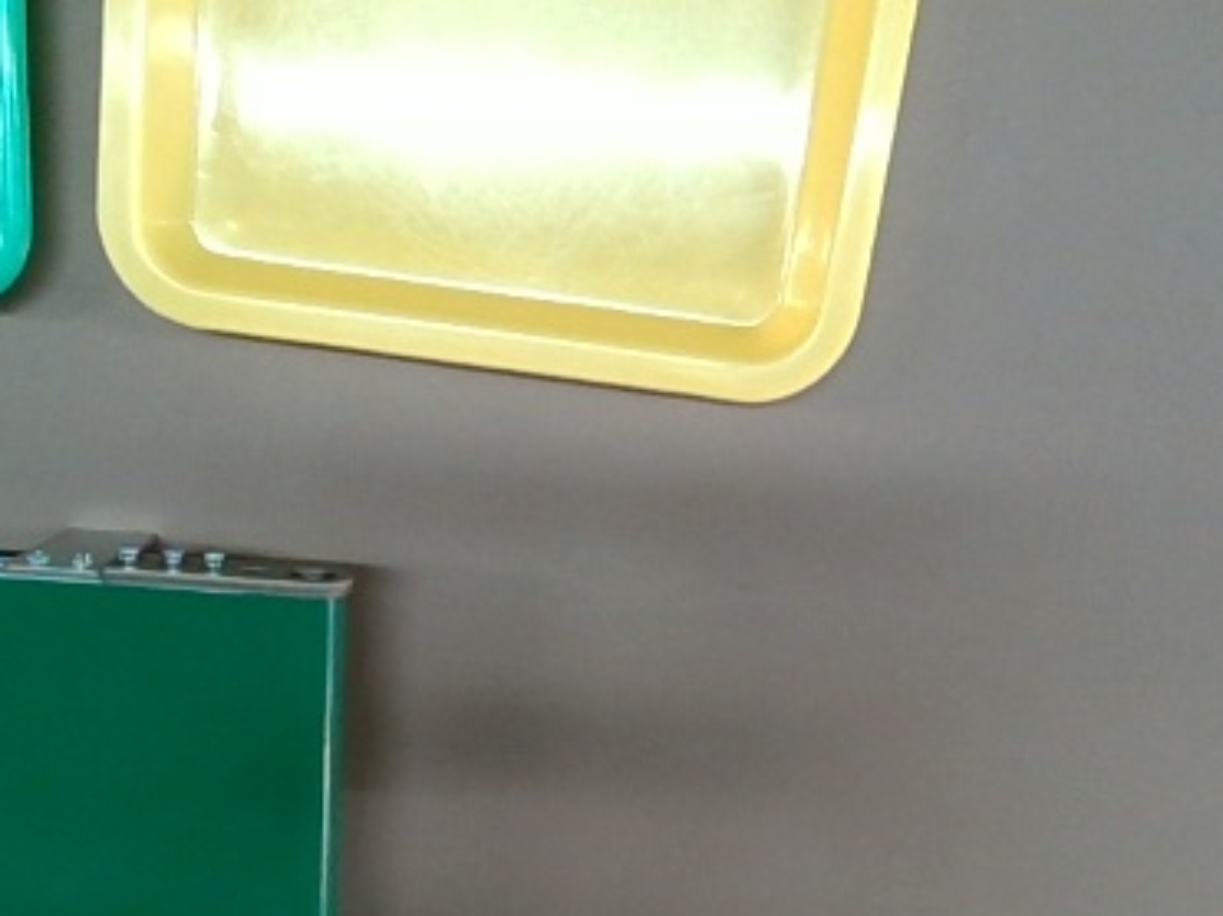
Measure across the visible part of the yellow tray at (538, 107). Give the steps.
Physical span ≈ 26.5 cm
Opposite edges: (102, 99), (890, 123)
Apparent span = √((890 - 102)² + (123 - 99)²) = 788 px
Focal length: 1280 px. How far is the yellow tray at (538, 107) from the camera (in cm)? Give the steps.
Depth = focal length × physical span / apparent span = 1280 × 26.5 / 788 = 43.0 cm
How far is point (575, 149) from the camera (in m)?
0.46
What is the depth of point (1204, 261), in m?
0.47
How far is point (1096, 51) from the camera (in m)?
0.45
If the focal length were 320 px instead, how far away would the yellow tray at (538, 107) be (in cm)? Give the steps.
Depth = focal length × physical span / apparent span = 320 × 26.5 / 788 = 10.8 cm
